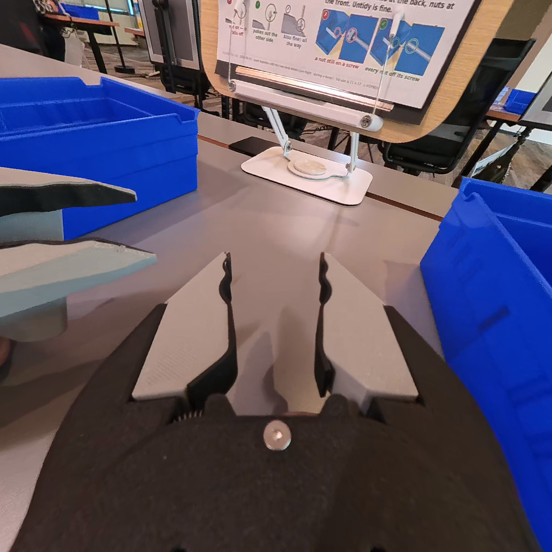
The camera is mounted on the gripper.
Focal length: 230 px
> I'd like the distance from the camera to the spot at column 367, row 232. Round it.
33 cm
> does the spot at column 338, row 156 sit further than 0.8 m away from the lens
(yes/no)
no
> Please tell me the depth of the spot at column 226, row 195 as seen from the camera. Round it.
35 cm
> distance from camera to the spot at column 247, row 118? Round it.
202 cm
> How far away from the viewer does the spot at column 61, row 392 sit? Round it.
15 cm
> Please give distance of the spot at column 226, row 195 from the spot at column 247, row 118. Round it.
209 cm
